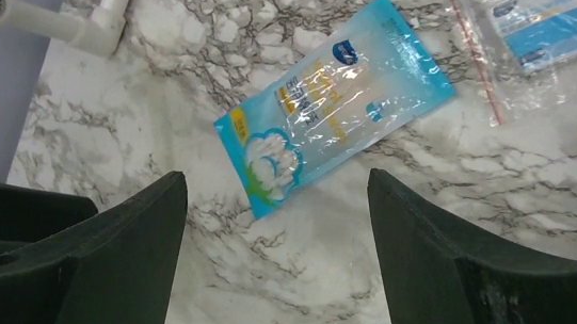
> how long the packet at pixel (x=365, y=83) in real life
17.4 cm.
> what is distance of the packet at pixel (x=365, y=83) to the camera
30.0 cm.
